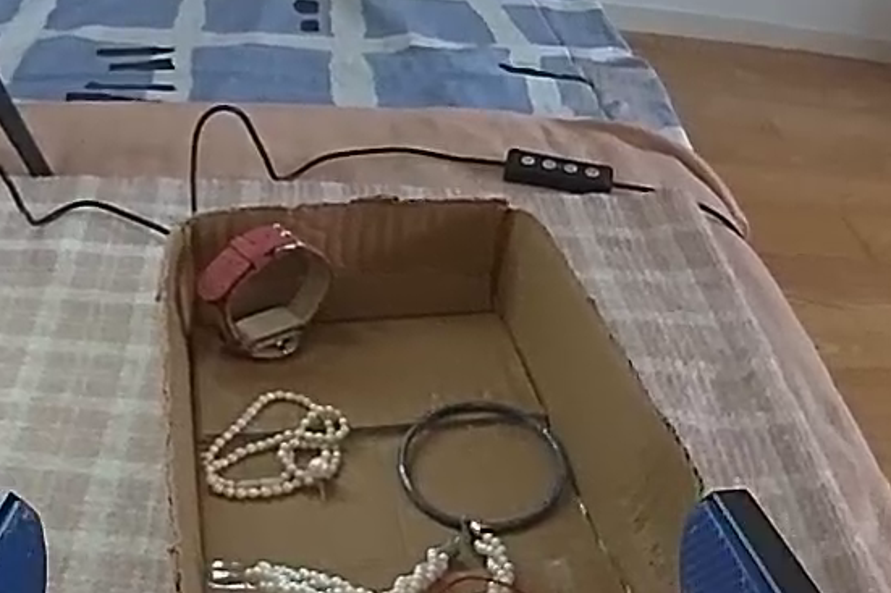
- Does the width of the pink-strapped watch exceed 3 inches?
- No
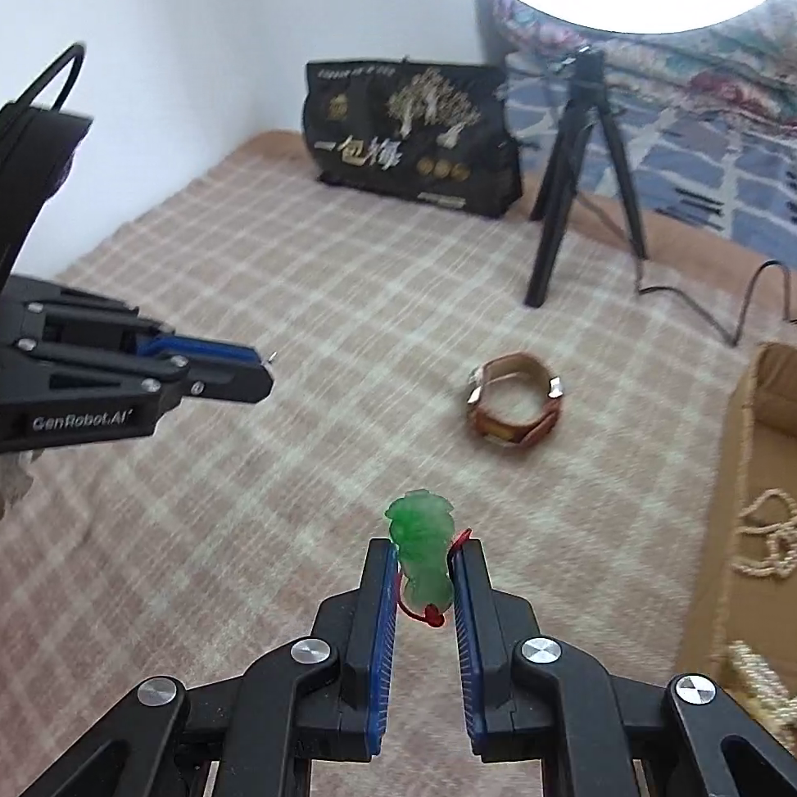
- Does the width of the brown leather watch exceed 0.9 inches?
- Yes
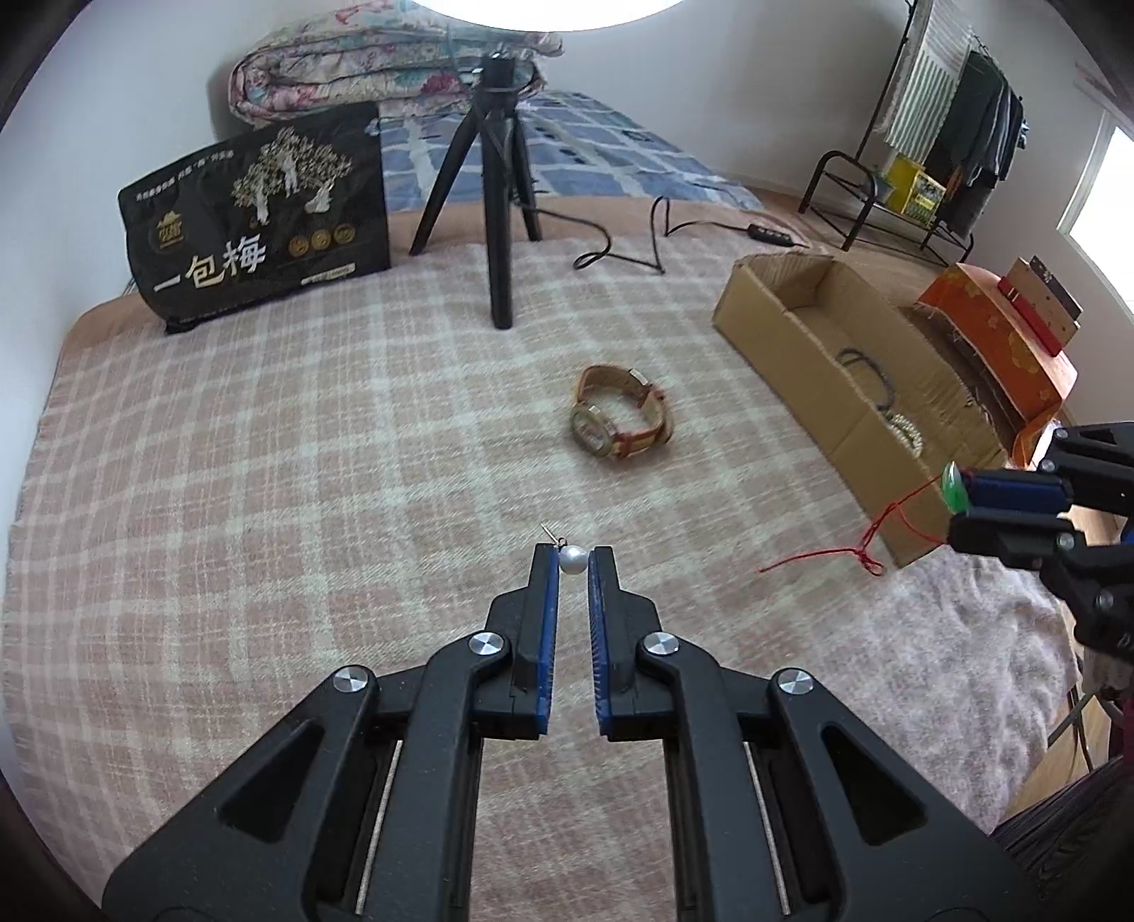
- Does the width of the wristwatch exceed 3 inches?
- No
